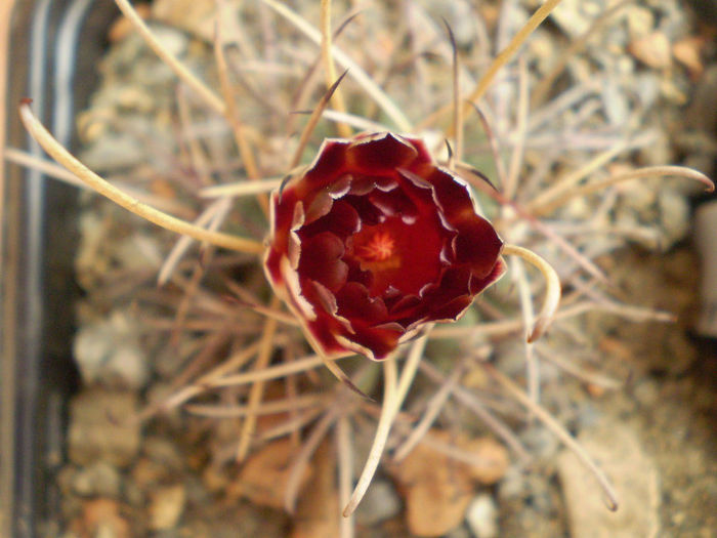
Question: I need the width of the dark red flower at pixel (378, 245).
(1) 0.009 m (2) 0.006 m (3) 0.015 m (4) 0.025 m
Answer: (4) 0.025 m

